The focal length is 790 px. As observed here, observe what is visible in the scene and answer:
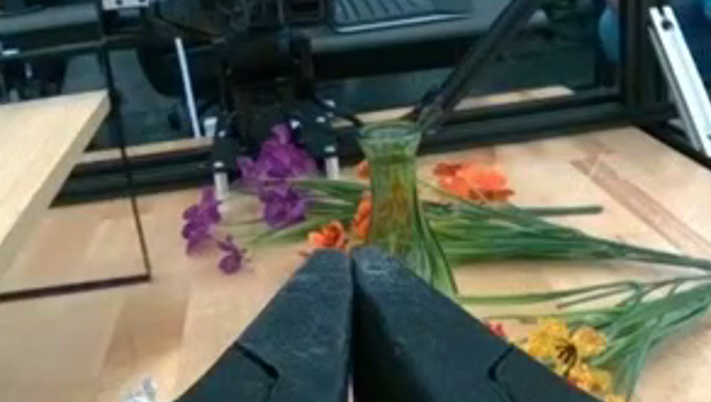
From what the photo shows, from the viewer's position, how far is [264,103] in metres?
0.759

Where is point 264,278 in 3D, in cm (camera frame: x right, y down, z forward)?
(-6.8, 5.6, 57.6)

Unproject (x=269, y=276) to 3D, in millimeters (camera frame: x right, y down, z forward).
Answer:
(-65, 55, 580)

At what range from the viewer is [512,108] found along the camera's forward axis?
852 mm

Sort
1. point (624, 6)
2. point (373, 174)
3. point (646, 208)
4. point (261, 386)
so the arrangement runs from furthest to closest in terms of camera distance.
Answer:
1. point (624, 6)
2. point (646, 208)
3. point (373, 174)
4. point (261, 386)

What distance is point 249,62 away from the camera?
2.385ft

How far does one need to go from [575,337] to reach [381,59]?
2.500 ft

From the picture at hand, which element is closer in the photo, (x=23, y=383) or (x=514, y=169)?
(x=23, y=383)

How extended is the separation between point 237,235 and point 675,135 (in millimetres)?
425

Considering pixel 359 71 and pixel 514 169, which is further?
pixel 359 71

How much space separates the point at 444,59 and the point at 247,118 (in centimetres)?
43.2

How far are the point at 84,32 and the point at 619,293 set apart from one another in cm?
85.6

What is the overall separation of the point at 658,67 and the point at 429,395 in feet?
2.593

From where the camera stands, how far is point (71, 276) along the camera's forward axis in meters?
0.605

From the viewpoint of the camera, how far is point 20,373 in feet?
1.573

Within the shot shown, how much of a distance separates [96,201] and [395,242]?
0.419m

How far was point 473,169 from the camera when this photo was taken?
648 mm

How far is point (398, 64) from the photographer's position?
1.106 m

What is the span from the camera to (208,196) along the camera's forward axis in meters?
0.705

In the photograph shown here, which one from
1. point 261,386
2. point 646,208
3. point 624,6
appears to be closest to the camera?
point 261,386

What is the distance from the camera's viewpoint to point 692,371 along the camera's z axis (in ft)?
1.425

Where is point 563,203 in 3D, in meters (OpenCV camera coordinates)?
(0.164, 0.001, 0.658)

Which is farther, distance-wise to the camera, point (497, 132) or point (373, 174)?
point (497, 132)
